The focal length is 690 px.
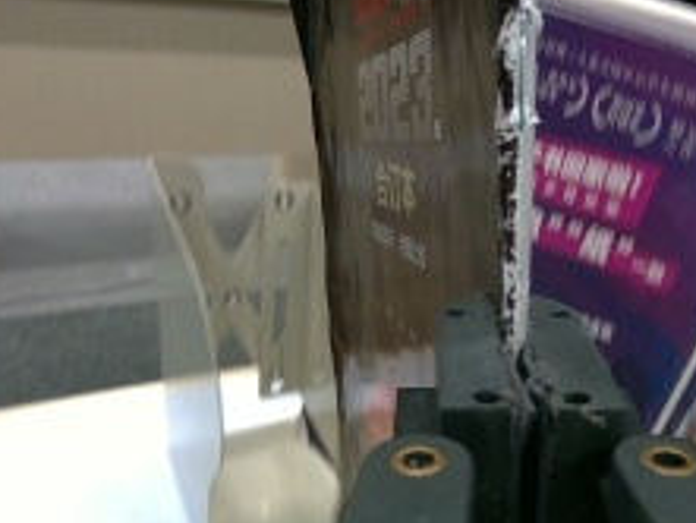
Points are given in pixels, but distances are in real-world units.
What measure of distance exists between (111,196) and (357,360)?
2.00 m

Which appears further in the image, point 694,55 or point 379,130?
point 694,55

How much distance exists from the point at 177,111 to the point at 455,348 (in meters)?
1.52

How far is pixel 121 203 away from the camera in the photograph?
2.08 m

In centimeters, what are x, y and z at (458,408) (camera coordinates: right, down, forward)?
(1.3, 1.7, 7.6)

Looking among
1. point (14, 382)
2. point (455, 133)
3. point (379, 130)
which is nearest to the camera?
point (455, 133)

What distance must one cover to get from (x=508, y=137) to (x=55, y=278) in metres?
1.78

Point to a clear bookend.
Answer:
[247, 294]

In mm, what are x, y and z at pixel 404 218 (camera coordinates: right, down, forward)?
(15, -11, 173)

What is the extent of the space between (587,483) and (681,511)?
0.02 metres

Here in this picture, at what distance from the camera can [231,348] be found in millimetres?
386

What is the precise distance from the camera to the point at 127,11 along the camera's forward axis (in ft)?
4.61

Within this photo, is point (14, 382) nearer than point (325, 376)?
No

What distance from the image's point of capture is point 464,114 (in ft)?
0.34

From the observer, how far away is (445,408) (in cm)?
7.7

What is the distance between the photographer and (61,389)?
4.564 ft

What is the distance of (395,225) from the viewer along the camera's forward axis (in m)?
0.18

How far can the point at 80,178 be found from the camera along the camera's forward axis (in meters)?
2.21
